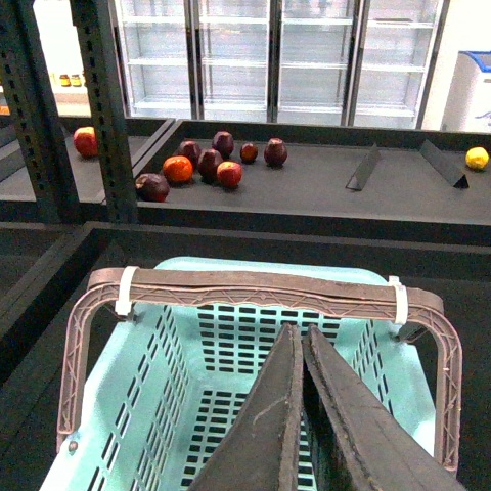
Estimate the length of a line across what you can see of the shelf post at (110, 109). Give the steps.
Physical size ≈ 6.0 cm
Edge pixels: (91, 113), (122, 108)
Size in pixels = √((122 - 91)² + (113 - 108)²) = 31 px
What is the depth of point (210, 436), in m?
0.518
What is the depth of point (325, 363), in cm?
8.4
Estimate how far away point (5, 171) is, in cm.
129.2
